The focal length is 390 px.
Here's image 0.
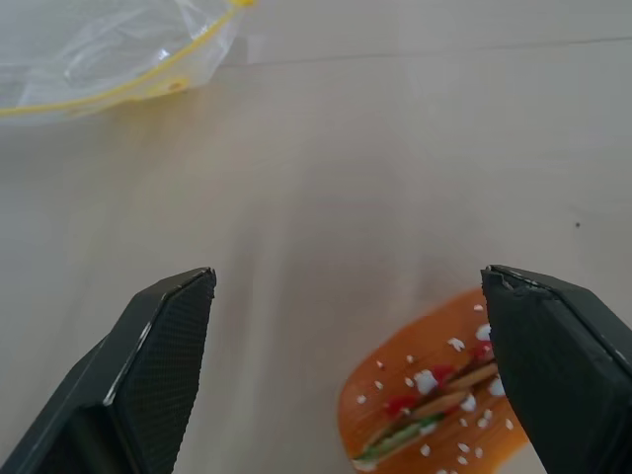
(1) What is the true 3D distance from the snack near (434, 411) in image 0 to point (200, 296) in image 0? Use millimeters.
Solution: 84
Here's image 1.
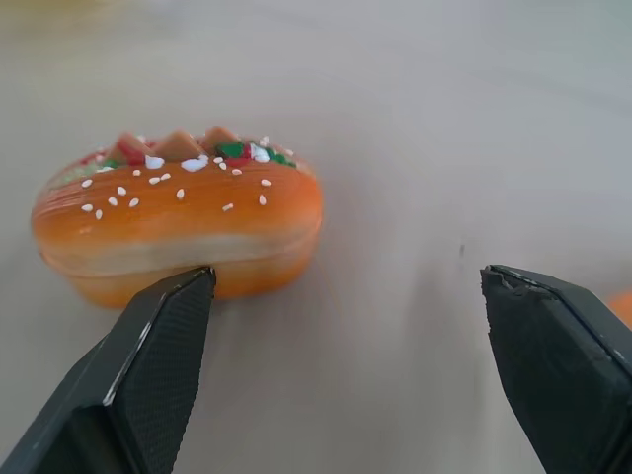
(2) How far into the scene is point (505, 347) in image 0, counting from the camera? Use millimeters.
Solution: 86
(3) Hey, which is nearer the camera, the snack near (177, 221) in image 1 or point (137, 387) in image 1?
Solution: point (137, 387) in image 1
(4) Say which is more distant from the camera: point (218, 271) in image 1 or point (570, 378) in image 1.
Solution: point (218, 271) in image 1
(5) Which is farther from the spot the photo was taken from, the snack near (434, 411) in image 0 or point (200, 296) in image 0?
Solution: snack near (434, 411) in image 0
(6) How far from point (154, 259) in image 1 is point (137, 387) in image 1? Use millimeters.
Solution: 44
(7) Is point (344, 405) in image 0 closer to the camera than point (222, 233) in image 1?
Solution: no
